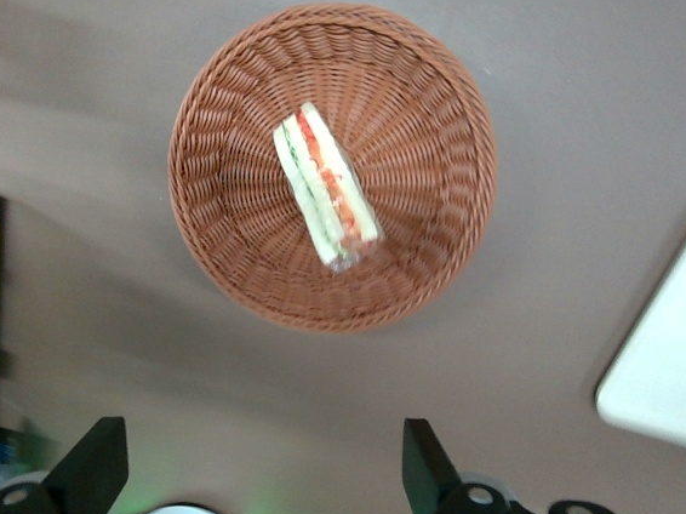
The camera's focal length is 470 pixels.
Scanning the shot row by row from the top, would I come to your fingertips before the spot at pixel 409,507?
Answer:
Yes.
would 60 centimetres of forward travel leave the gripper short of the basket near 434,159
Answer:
no
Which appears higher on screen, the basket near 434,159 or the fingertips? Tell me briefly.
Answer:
The basket near 434,159 is higher in the picture.
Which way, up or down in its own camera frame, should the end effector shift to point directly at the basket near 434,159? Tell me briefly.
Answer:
Head up to aim at the basket near 434,159.
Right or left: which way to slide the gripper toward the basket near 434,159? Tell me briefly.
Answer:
Right, that's it.
